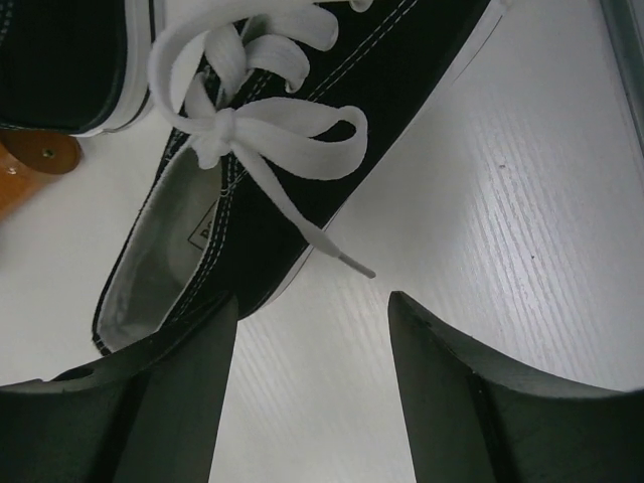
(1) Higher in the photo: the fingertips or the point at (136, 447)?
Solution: The fingertips
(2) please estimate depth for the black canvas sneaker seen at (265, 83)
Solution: 10.3 centimetres
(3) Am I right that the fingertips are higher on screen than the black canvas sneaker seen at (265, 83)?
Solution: No
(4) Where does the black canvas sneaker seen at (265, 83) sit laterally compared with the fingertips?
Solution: Left 1.1 centimetres
